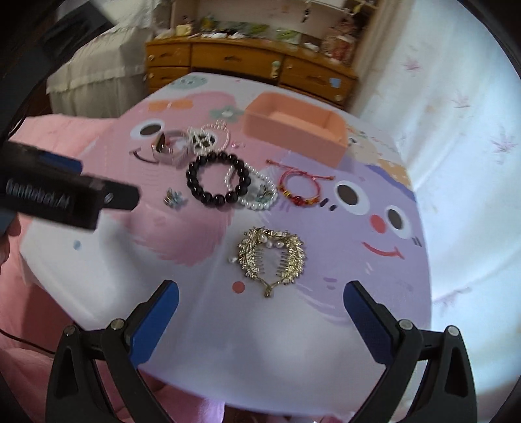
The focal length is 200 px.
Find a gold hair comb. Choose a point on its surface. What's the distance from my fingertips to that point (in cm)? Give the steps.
Where the fingertips would meet: pixel (262, 278), depth ≈ 12.9 cm
Gold hair comb: pixel (272, 257), depth ≈ 21.4 cm
Ahead = object depth − fingertip depth = 21.4 − 12.9 = 8.5 cm
Right of the fingertips ≈ 1.1 cm
Down from the fingertips ≈ 0.0 cm
Total distance = √(ahead² + right² + down²) = √(8.5² + 1.1² + 0.0²) = 8.6 cm
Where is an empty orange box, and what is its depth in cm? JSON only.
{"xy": [295, 129], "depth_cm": 27.8}
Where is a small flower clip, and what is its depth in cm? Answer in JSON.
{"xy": [174, 197], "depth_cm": 22.5}
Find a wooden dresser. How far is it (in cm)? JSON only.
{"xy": [247, 65], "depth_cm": 73.3}
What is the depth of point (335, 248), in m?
0.233
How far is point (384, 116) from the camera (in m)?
0.473
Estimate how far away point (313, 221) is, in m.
0.248
